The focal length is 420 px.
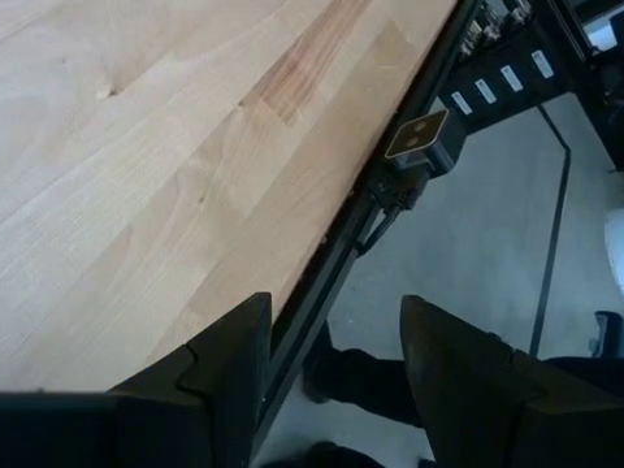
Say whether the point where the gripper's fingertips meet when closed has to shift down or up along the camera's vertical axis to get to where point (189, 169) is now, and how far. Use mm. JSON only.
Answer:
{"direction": "up", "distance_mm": 56}

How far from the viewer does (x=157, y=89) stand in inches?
9.05

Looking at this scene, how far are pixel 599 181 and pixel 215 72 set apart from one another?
11.468 feet

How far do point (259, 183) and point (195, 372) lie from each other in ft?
0.67

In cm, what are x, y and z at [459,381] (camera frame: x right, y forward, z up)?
(2.6, 7.5, -2.6)

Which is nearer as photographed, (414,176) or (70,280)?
(70,280)

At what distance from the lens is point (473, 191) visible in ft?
6.47

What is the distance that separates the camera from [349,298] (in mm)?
1369

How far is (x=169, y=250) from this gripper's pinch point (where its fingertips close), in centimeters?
13.5

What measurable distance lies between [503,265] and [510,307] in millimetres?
194

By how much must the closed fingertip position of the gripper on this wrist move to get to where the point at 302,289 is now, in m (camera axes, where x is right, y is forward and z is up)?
(-0.012, 0.157, -0.015)

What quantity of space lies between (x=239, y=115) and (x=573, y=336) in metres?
2.62

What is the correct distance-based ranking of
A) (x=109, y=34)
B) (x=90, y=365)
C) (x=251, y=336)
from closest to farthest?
(x=251, y=336), (x=90, y=365), (x=109, y=34)

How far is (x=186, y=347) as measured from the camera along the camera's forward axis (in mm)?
72

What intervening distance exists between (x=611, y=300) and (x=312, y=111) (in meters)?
3.16

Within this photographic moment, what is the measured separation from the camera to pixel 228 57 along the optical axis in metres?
0.26

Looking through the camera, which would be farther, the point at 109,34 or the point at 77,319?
the point at 109,34

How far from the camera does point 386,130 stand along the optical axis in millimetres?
347

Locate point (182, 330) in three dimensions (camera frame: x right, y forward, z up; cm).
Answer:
(-6.7, 21.4, -5.0)

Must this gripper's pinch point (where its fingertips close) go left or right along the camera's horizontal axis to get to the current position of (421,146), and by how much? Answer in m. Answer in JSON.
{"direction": "right", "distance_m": 0.069}

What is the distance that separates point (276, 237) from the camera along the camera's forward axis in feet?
0.86

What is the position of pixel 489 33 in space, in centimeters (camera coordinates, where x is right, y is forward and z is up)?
(27.5, 66.3, 31.2)

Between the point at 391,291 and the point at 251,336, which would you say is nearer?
the point at 251,336

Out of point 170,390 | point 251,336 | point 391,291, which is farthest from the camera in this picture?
point 391,291

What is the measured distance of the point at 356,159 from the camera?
1.051 feet

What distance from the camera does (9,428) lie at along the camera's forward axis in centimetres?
3.4

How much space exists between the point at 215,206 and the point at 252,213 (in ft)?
0.08
